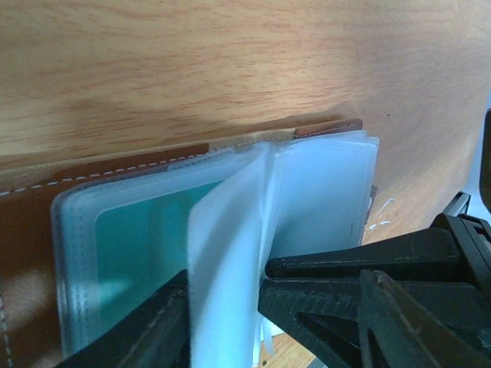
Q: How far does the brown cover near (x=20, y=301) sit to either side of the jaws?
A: 0.058 m left
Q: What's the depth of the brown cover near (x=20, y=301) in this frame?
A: 0.080 m
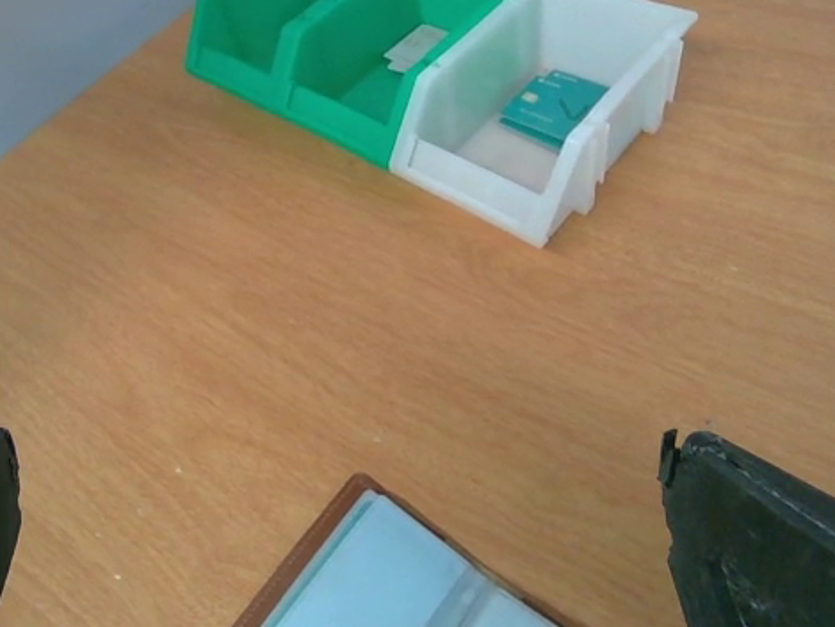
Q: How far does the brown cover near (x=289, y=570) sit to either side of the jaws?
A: 0.023 m left
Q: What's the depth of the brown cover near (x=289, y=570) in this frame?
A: 0.338 m
